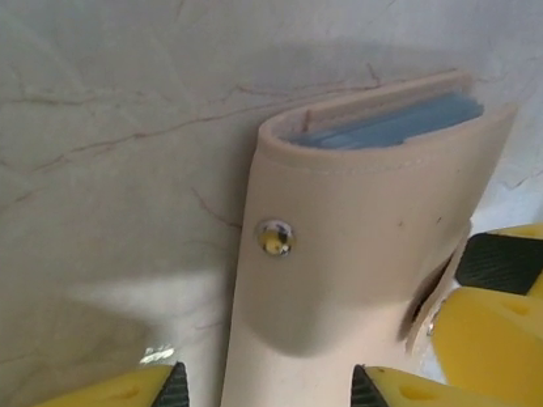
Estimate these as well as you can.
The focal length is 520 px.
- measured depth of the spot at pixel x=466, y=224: 0.13 m.
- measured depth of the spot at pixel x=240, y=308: 0.10 m.
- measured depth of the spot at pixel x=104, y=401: 0.07 m.
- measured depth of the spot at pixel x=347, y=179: 0.08 m.
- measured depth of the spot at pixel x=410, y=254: 0.10 m.
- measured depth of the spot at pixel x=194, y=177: 0.08 m.
